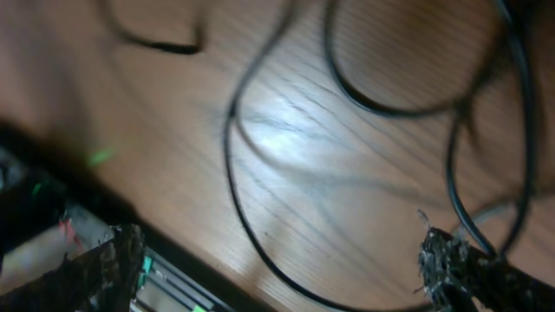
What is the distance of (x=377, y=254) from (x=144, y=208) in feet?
0.78

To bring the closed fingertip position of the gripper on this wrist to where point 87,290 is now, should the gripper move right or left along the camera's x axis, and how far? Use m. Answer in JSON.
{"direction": "left", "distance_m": 0.047}

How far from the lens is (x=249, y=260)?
273 millimetres

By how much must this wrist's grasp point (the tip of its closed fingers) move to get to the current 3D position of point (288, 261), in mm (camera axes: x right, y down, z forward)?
(12, 62, 160)

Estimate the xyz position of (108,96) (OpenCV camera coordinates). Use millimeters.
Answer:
(-152, -53, 256)

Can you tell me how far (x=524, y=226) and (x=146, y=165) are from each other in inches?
11.71

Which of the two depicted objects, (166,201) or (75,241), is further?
(75,241)

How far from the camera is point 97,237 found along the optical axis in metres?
0.30

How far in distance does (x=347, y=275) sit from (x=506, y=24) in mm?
200

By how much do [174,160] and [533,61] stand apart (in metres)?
0.26

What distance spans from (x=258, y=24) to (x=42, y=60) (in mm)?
233

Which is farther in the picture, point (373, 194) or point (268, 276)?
point (268, 276)

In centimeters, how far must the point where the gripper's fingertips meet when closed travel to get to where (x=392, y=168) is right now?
12.3

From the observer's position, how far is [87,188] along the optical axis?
0.32 m

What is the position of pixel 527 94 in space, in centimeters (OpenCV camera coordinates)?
(13.1, -3.1, 14.5)

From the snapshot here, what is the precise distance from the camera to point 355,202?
206 millimetres

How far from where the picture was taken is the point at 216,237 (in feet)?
0.91

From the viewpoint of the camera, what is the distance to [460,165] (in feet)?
0.56

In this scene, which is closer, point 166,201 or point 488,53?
point 488,53

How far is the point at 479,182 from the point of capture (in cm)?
17.0

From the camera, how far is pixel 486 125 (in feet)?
0.52

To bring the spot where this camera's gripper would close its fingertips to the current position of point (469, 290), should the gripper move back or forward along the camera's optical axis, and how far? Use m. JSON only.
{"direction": "back", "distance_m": 0.022}

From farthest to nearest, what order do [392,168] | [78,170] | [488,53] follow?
[78,170] → [392,168] → [488,53]

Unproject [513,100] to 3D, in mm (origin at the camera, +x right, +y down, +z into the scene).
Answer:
(127, -29, 148)

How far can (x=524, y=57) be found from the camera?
139 mm

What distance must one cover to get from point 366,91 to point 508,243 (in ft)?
0.44

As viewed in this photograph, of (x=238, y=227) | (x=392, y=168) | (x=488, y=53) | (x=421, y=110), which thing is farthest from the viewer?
(x=238, y=227)
